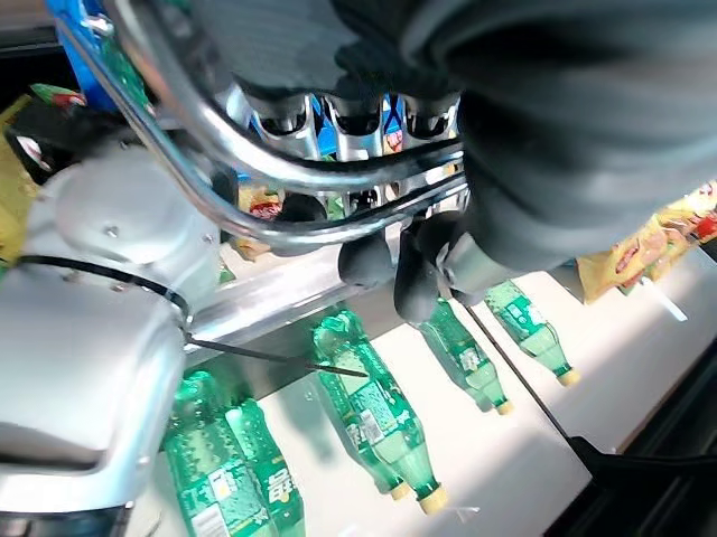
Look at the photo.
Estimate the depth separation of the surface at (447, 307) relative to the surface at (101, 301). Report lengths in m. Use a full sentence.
The distance from the camera to the surface at (447, 307) exceeds that to the surface at (101, 301) by 0.496 metres.
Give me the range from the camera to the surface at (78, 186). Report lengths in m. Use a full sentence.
Relative to the camera, the surface at (78, 186) sits at a depth of 0.160 metres.
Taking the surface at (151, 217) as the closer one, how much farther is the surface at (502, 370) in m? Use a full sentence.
Along the depth axis, the surface at (502, 370) lies beyond the surface at (151, 217) by 0.479 metres.
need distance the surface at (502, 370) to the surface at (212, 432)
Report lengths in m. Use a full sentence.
The surface at (212, 432) lies at a distance from the surface at (502, 370) of about 0.491 metres.
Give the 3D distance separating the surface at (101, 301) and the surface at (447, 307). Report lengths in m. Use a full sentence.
distance from the surface at (101, 301) to the surface at (447, 307) is roughly 0.562 metres
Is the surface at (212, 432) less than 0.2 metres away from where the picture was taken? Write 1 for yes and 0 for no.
0
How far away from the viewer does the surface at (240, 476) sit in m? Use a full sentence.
The z-distance from the camera to the surface at (240, 476) is 0.372 metres.
